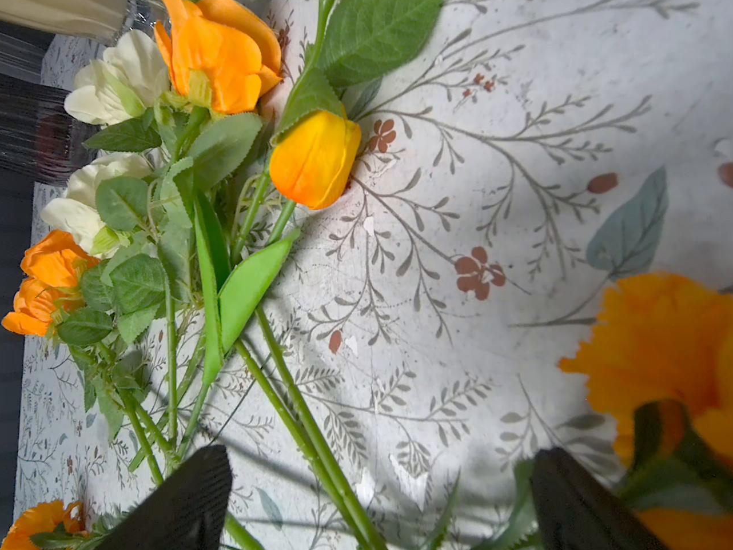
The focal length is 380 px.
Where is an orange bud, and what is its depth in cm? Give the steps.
Location: (315, 152)
Opposite edges: (279, 144), (349, 172)
Apparent span = √((349 − 279)² + (172 − 144)²) = 75 px
Physical span ≈ 3.3 cm
Distance = focal length × physical span ÷ apparent span = 380 × 3.3 ÷ 75 = 16.7 cm
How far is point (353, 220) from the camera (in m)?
0.19
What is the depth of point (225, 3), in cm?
21.1
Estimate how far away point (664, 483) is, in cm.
8.4
